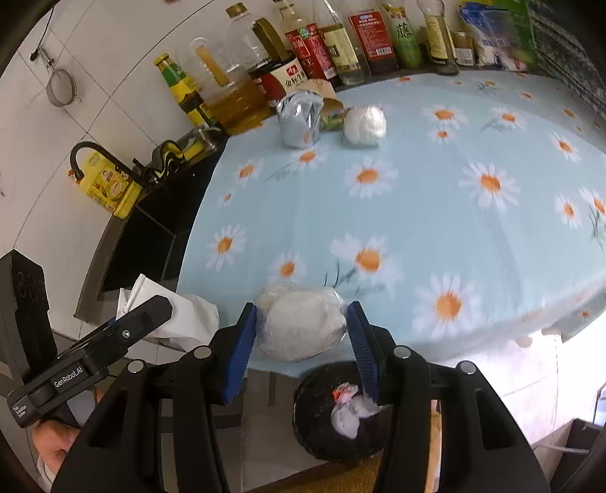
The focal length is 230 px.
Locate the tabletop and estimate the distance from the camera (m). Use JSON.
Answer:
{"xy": [435, 212], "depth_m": 0.178}

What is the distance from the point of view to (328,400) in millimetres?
504

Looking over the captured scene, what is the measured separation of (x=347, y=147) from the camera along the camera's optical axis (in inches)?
10.54

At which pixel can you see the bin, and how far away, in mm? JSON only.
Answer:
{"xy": [336, 413], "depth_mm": 455}

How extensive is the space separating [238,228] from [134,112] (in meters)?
0.569

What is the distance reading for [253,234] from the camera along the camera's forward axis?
26.2 cm

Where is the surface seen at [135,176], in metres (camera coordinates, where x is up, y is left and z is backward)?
(0.220, 0.484, -0.533)

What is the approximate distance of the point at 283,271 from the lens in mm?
218

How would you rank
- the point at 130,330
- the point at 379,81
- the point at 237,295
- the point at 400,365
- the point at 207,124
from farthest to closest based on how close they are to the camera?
the point at 207,124, the point at 379,81, the point at 237,295, the point at 130,330, the point at 400,365

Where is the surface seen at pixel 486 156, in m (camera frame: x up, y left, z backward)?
(0.102, -0.201, -0.175)

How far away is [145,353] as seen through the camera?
23.63 inches

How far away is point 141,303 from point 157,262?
616 mm

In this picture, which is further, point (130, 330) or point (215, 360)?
point (130, 330)

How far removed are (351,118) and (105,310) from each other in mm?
606

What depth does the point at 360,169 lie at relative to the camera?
0.788ft

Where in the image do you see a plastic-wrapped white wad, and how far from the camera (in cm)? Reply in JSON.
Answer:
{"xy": [300, 325], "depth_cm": 10.4}

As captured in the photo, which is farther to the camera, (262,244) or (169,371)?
(262,244)

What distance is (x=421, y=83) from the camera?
0.933 feet

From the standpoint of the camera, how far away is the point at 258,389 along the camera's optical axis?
1008mm

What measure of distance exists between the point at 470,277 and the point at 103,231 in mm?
853
